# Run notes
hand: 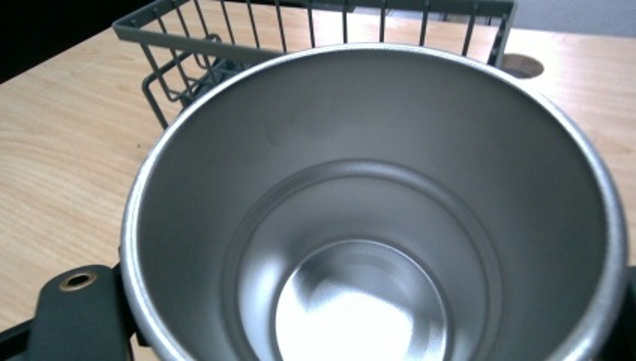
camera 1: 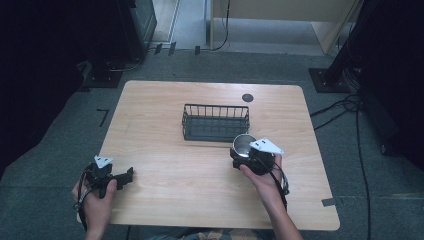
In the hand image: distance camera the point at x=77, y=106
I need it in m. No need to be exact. Depth: 0.35 m.
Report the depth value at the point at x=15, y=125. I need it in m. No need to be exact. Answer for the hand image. Around 0.34 m.
